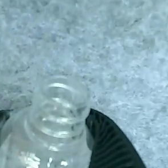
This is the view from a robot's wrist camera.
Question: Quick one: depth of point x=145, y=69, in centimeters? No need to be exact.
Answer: The camera is separated from point x=145, y=69 by 14 cm.

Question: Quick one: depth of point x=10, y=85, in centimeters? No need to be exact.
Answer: The camera is separated from point x=10, y=85 by 14 cm.

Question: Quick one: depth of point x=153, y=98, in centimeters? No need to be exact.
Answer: The camera is separated from point x=153, y=98 by 15 cm.

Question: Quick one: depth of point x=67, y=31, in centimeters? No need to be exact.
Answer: The camera is separated from point x=67, y=31 by 13 cm.

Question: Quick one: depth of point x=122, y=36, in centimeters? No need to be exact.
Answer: The camera is separated from point x=122, y=36 by 13 cm.

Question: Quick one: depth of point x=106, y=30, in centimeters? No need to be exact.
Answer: The camera is separated from point x=106, y=30 by 13 cm.

